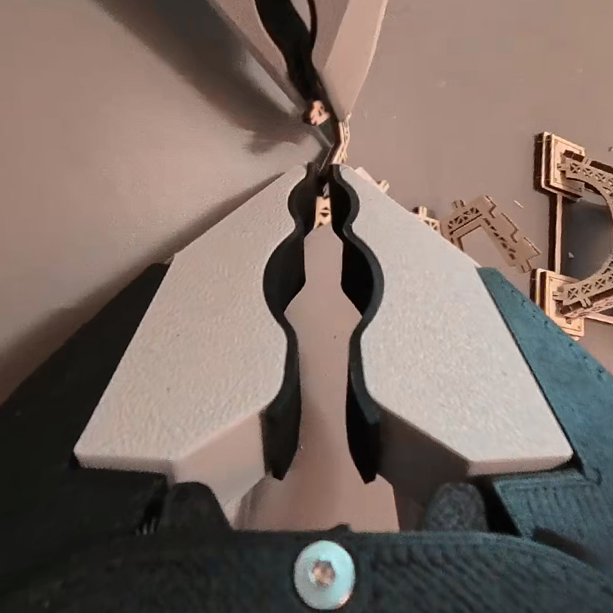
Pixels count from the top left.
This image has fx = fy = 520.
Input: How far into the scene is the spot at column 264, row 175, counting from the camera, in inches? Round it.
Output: 6
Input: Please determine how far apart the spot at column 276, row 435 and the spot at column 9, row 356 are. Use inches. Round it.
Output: 3
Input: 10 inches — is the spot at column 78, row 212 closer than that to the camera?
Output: yes
